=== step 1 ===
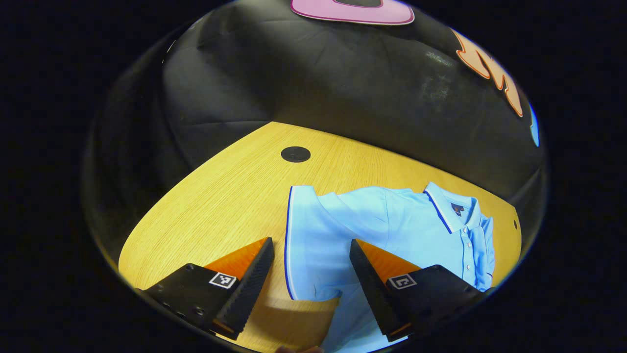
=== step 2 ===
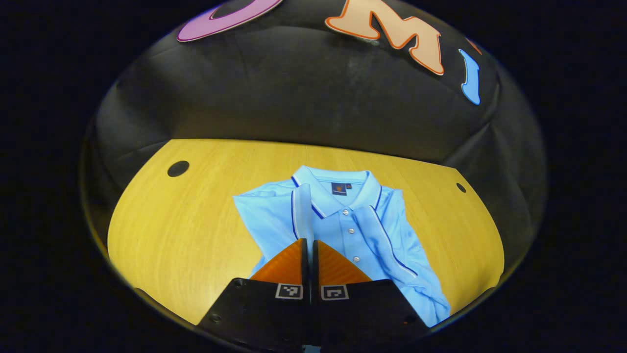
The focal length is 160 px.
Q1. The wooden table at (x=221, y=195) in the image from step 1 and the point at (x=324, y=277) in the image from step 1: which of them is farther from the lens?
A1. the wooden table at (x=221, y=195) in the image from step 1

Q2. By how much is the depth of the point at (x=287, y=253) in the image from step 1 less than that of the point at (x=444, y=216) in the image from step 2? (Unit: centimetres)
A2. 12cm

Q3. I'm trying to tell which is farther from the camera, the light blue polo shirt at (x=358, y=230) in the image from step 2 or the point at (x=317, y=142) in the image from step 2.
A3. the point at (x=317, y=142) in the image from step 2

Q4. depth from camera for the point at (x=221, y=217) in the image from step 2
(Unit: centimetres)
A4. ~18cm

